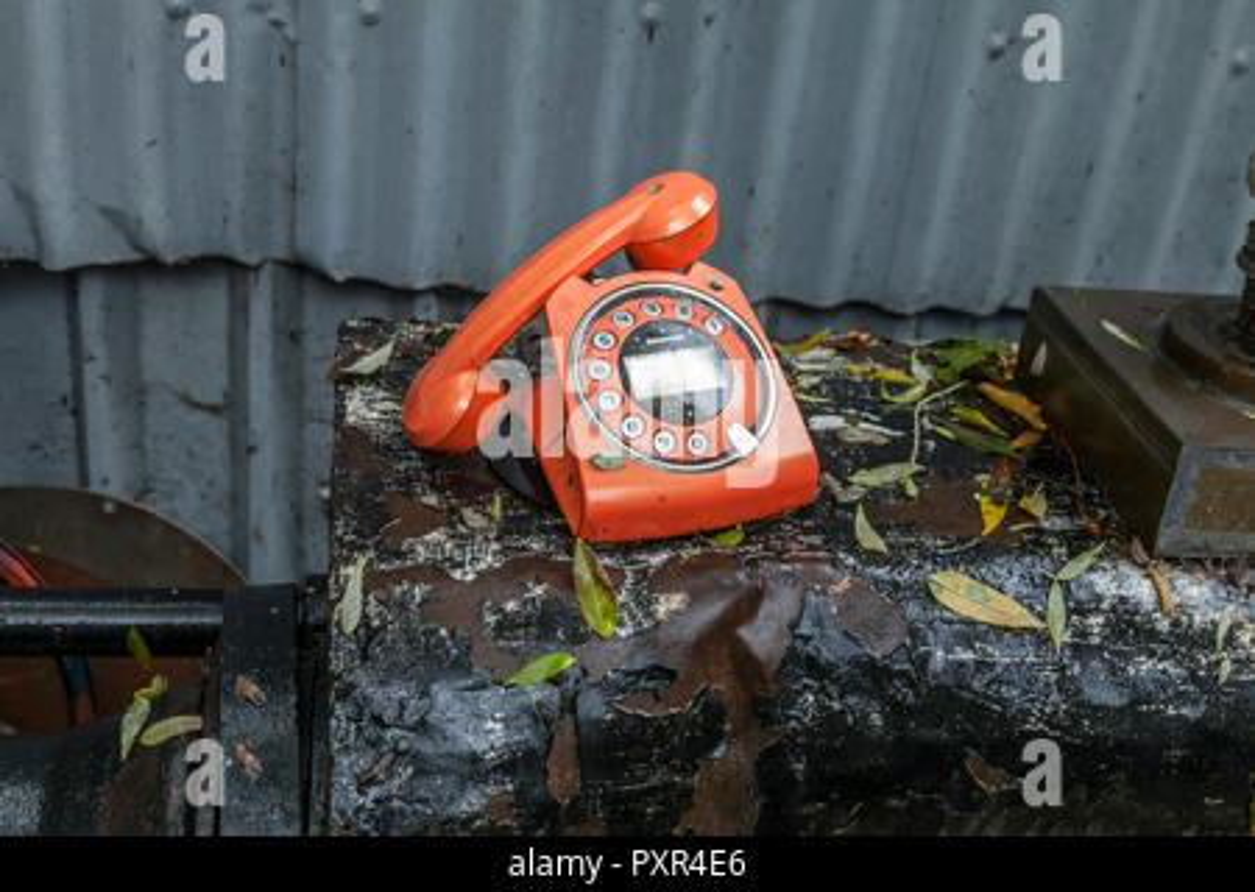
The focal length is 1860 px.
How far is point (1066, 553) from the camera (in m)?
0.987
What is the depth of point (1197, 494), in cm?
95.4
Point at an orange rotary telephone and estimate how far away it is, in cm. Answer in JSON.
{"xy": [634, 377], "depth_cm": 95.8}
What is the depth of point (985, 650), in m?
0.946
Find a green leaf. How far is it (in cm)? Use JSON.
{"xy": [980, 600], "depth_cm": 95.7}
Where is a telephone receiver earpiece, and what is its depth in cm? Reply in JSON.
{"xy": [531, 285], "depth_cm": 95.8}
